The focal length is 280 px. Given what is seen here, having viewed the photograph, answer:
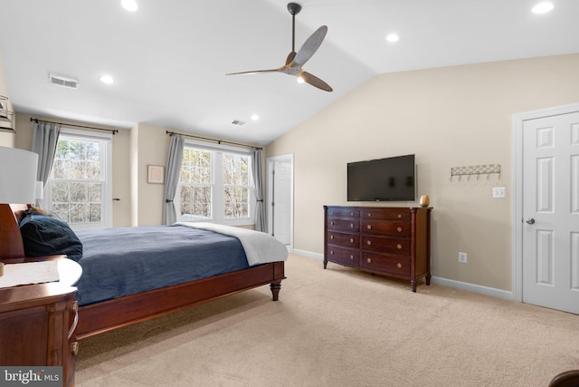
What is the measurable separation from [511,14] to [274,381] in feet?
11.1

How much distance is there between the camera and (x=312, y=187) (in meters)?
5.33

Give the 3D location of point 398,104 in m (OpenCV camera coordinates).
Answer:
(1.59, -1.29, 4.11)

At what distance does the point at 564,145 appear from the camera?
2.82 metres

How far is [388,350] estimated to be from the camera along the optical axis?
2.09 meters

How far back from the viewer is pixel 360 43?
130 inches

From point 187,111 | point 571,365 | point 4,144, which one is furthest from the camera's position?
point 187,111

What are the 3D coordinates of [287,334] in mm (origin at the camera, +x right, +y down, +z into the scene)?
(-19, 1158, 2312)

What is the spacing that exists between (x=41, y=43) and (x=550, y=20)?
4794mm

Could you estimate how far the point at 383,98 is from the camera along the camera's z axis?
4281 millimetres

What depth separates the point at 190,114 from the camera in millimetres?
4707

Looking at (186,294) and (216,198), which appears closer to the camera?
(186,294)

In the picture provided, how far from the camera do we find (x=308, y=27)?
3068mm

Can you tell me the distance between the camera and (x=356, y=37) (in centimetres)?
317

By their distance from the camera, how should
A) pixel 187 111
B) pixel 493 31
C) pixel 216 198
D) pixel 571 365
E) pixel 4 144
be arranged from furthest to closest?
pixel 216 198 → pixel 187 111 → pixel 4 144 → pixel 493 31 → pixel 571 365

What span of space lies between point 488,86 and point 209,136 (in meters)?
4.55

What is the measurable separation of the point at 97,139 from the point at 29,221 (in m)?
3.50

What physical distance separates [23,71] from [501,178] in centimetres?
561

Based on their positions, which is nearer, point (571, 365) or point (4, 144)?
point (571, 365)

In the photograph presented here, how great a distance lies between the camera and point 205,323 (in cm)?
252

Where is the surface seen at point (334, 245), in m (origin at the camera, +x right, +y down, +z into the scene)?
(0.69, 0.80, 4.36)

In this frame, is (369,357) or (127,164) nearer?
(369,357)

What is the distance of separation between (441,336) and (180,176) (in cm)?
470
